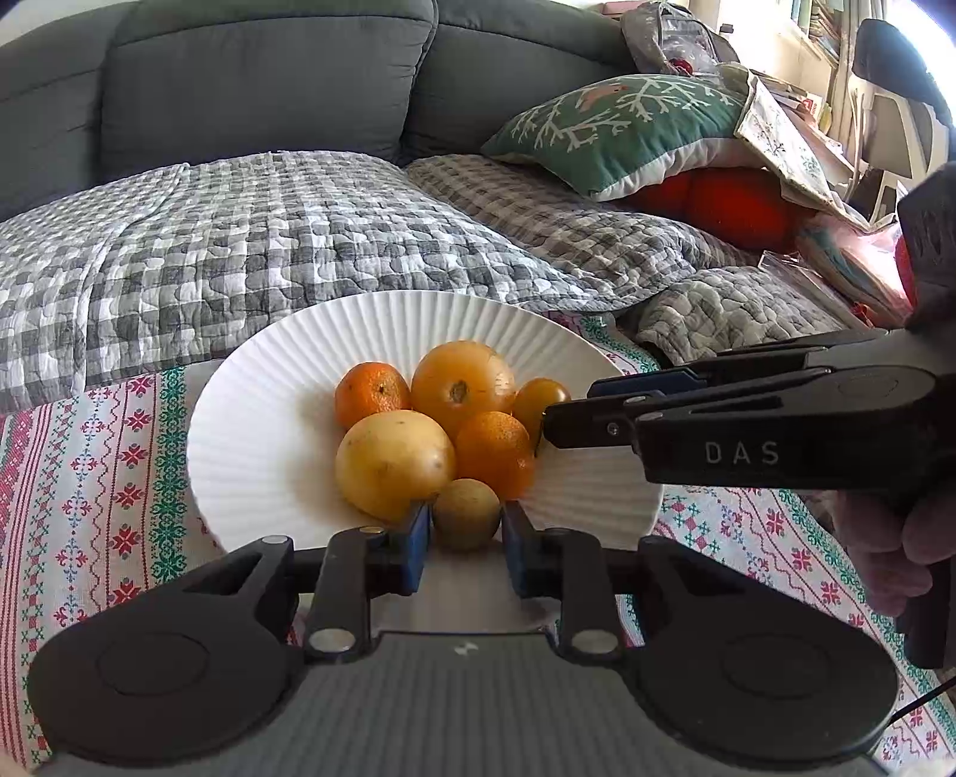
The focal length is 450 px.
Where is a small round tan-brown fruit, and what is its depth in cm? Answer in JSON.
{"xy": [466, 511], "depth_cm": 15.5}
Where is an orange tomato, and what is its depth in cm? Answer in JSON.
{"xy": [459, 381], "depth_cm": 20.5}
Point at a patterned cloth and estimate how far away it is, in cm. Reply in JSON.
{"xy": [101, 522], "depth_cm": 15.5}
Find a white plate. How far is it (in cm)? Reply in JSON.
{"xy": [263, 433], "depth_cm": 18.8}
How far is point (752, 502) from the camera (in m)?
0.206
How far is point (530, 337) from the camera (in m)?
0.259
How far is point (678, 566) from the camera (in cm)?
8.2
